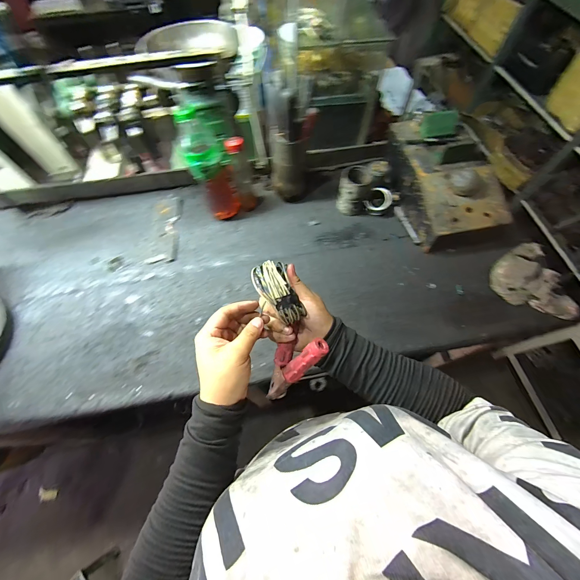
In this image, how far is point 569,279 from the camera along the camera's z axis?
1107mm

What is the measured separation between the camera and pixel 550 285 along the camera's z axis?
0.584 m

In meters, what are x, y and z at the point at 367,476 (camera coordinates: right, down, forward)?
(0.064, 0.154, 0.218)

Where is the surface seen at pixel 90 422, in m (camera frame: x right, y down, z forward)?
(-0.937, 0.625, 1.239)

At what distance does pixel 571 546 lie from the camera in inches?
5.94

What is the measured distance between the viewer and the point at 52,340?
0.592 meters

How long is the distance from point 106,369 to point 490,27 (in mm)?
2158

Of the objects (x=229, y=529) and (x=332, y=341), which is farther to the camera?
(x=332, y=341)

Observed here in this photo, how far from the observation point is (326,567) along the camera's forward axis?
174 mm

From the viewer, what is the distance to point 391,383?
0.343m

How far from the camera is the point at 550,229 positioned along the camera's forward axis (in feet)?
3.791

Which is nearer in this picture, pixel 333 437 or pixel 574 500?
pixel 574 500

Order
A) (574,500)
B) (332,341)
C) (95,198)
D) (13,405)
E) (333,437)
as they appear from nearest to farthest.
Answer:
(574,500) < (333,437) < (332,341) < (13,405) < (95,198)

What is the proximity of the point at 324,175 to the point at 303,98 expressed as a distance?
0.709ft

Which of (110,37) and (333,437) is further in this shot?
(110,37)

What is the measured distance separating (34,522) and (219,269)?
149.7 cm

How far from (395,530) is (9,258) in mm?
990

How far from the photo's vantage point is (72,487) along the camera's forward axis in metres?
1.199

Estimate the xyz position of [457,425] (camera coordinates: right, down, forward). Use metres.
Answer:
(0.182, 0.148, 0.287)

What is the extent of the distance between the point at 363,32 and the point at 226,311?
850 mm

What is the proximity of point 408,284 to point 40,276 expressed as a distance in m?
0.923

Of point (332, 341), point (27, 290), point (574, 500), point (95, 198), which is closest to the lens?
point (574, 500)

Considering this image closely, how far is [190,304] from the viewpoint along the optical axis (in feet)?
2.056
